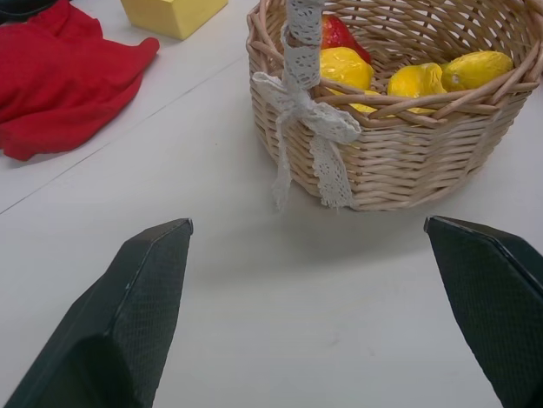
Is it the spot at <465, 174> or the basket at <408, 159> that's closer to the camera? basket at <408, 159>
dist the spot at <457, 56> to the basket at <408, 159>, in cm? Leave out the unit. 16.2
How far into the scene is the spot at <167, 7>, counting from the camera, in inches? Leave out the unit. 15.8
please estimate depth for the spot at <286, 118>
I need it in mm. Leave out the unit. 189
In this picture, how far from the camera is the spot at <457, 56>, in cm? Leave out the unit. 29.6
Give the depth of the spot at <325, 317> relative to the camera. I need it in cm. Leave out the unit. 21.8
